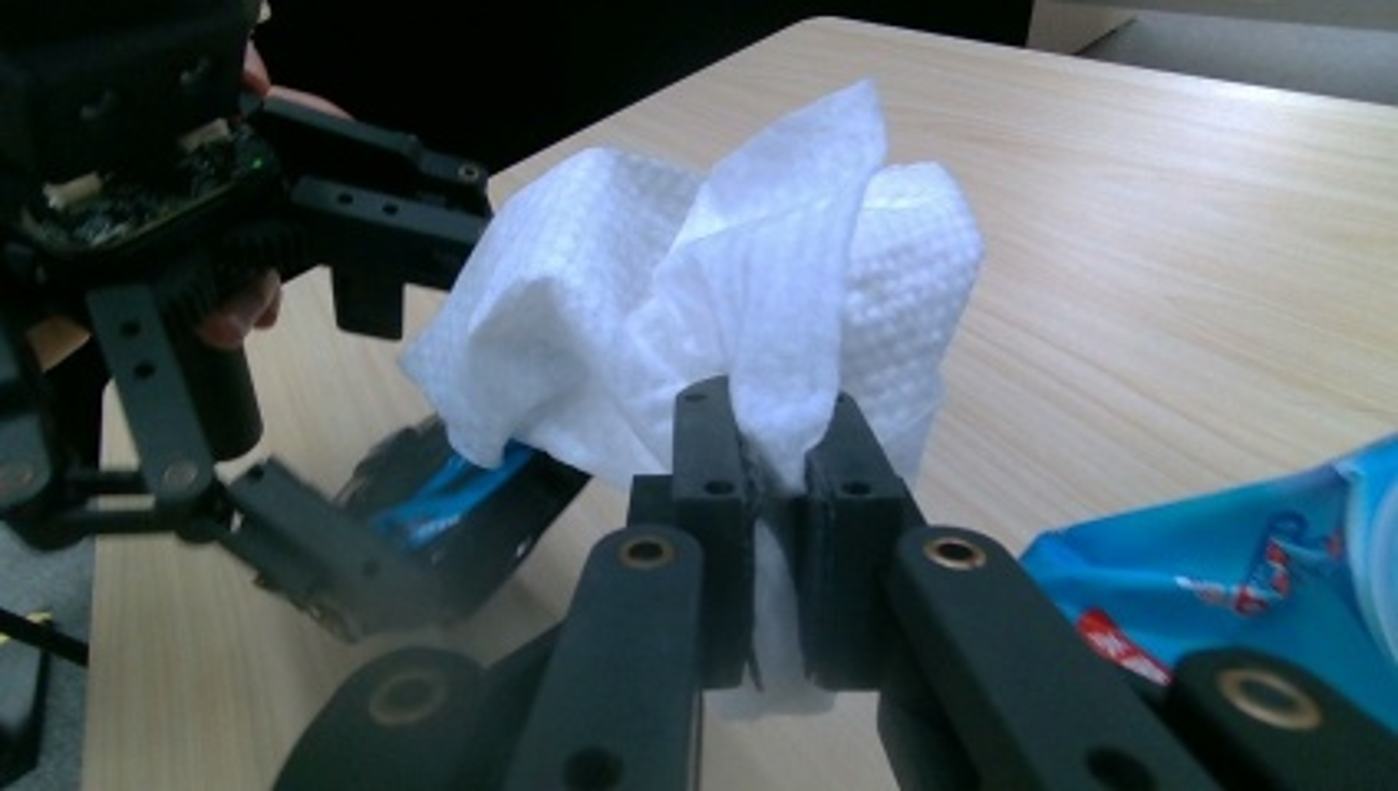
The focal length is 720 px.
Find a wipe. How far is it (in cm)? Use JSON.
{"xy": [773, 271], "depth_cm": 9.7}
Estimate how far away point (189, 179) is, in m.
0.148
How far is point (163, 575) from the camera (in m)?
0.309
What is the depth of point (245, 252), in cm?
16.0
